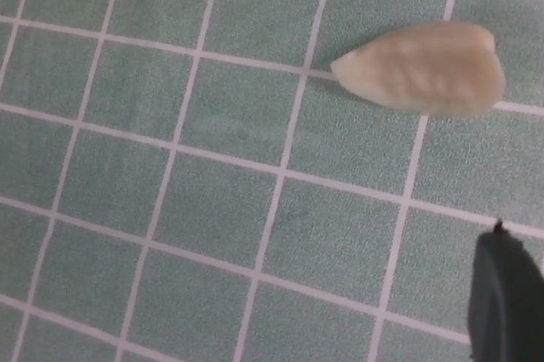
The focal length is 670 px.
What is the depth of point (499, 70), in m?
0.213
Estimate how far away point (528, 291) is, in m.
0.091
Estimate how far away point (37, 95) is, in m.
0.309
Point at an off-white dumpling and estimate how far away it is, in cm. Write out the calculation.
Position in the image: (427, 71)
Endpoints: (331, 69), (502, 69)
Size in pixels = 502 - 331 = 171 px
Real size ≈ 5.9 cm
Depth = focal length × real size / size in pixels = 670 × 5.9 / 171 = 23.1 cm
